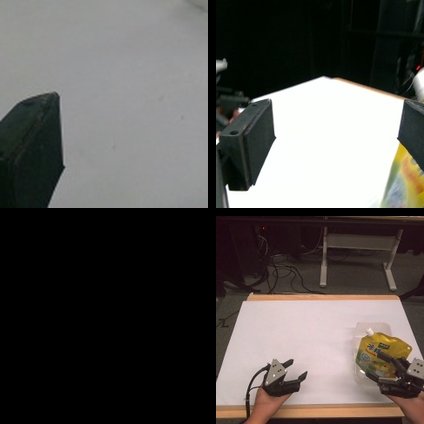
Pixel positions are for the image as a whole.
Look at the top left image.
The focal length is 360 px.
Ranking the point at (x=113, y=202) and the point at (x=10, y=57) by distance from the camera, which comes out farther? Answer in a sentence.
It's the point at (x=10, y=57).

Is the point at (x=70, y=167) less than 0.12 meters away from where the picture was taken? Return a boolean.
false

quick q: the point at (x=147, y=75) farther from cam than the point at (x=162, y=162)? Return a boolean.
true

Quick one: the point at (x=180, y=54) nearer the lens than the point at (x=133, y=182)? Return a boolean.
false

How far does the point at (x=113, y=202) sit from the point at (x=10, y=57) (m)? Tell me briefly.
Close to 0.153 meters.

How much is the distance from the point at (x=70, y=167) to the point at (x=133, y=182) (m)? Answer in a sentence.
I'd say 0.037 meters.

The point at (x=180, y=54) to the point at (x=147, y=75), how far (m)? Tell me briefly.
Close to 0.041 meters.

